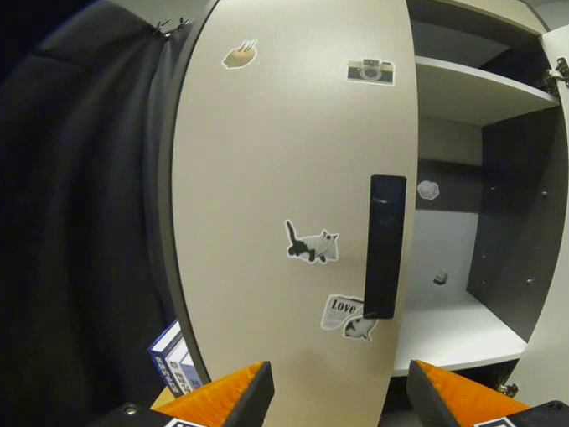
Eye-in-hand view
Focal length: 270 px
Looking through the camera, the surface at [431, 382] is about 87 millimetres away.
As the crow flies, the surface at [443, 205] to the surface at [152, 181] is 828 millimetres.
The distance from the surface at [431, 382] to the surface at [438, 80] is 393 millimetres.
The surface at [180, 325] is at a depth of 303 millimetres.
